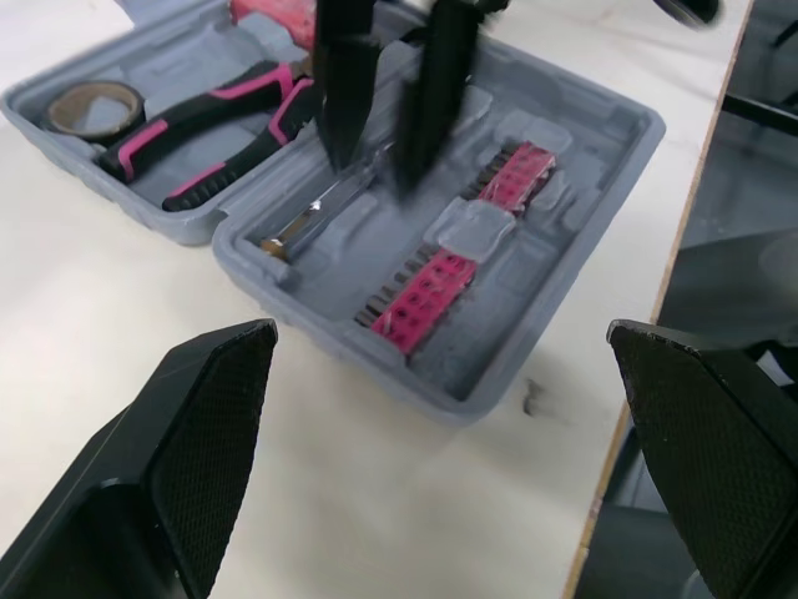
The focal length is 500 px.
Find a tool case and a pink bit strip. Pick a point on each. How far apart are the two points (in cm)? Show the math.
Tool case: pixel (569, 268), depth ≈ 19.1 cm
Pink bit strip: pixel (435, 282), depth ≈ 18.2 cm
Offset in the image plane ≈ 5.3 cm
Depth offset = 19.1 − 18.2 = 0.9 cm
Straight-line distance = √(offset in the image plane² + depth offset²) = √(5.3² + 0.9²) = 5.4 cm
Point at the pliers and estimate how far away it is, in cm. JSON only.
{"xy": [213, 117], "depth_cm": 22.8}
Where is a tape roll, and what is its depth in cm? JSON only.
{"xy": [89, 107], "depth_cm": 22.7}
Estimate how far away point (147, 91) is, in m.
0.240
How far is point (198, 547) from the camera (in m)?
0.066
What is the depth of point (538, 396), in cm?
17.9
